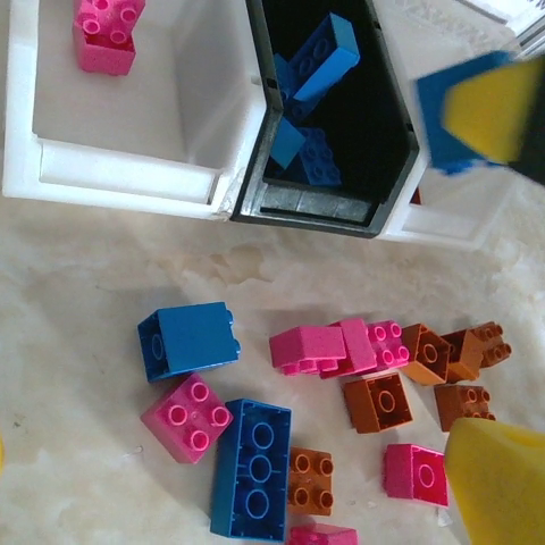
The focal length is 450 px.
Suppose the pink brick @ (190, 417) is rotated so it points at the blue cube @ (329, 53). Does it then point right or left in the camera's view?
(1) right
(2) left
(1) right
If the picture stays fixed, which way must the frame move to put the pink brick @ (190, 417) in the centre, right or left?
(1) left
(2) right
(1) left
